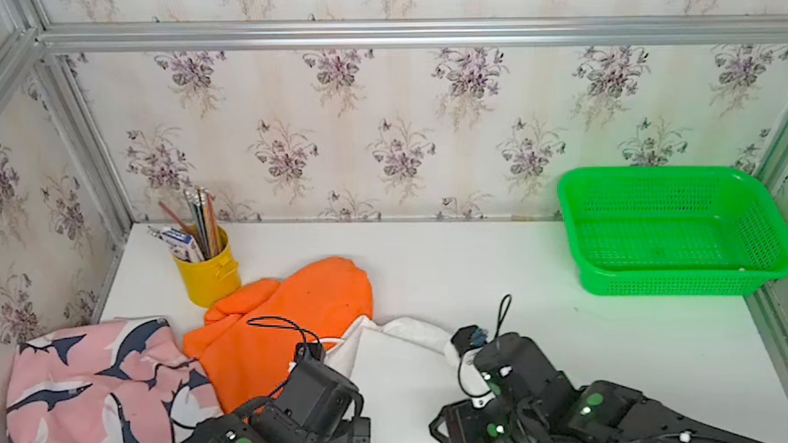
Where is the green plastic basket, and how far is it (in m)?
(634, 232), 1.227 m
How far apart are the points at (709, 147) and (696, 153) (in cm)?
2.4
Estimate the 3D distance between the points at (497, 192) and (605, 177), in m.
0.199
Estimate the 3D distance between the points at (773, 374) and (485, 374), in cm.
62.8
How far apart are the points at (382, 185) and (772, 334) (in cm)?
73.0
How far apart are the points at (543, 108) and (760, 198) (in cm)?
44.1
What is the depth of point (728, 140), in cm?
114.6
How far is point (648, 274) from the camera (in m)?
1.066
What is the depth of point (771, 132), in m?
1.135
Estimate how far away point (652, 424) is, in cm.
56.9
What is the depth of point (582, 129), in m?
1.134
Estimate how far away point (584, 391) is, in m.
0.631
